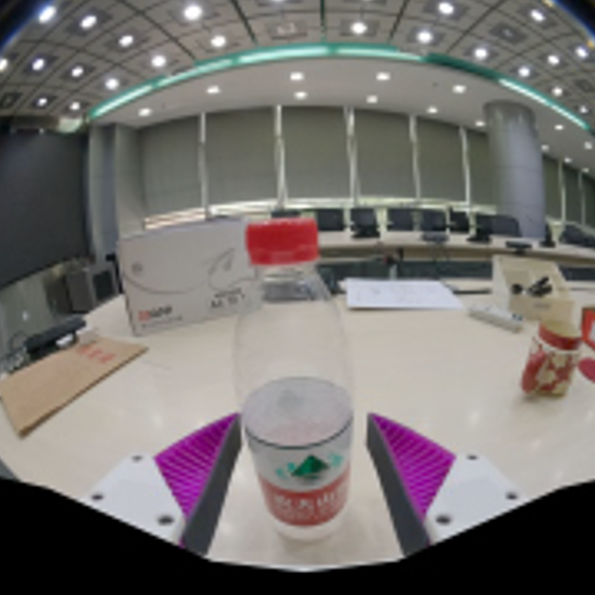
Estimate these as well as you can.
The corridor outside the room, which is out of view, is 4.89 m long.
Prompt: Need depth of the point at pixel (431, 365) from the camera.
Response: 0.41 m.

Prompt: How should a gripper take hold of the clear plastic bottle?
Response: Grip it gently around its sides and keep it upright, so the thin plastic isn't crushed.

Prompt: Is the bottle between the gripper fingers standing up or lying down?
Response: It is standing upright.

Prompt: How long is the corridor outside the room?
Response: 4.89 m

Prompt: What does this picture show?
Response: A gripper with purple ridged fingers is at a red-capped plastic bottle on a pale table in a meeting room, with boxes, papers and a brown envelope around it.

